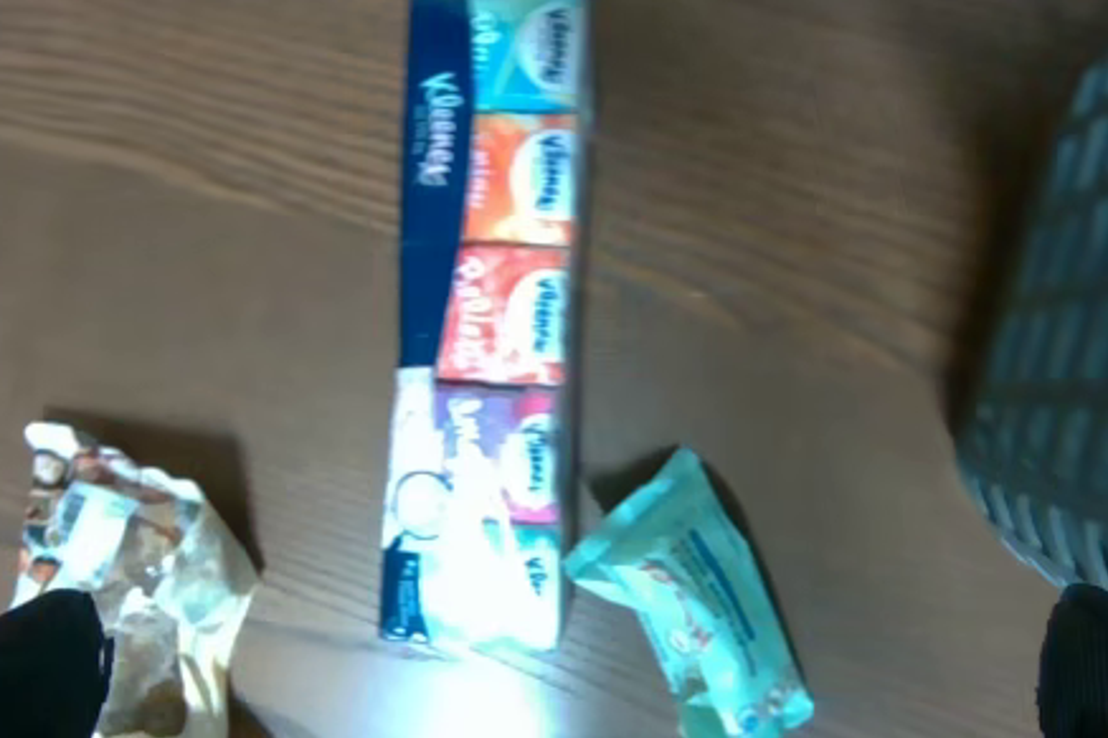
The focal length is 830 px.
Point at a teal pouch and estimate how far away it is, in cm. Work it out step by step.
Position in the image: (668, 559)
Edges: (624, 503), (785, 731)
Size in the image = sqrt((785 - 624)**2 + (731 - 503)**2) = 279 px
Actual size ~ 12.1 cm
Depth = focal length * actual size / size in the image = 830 * 12.1 / 279 = 36.0 cm
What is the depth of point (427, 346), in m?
0.329
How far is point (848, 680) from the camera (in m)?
0.369
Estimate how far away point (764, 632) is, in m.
0.342
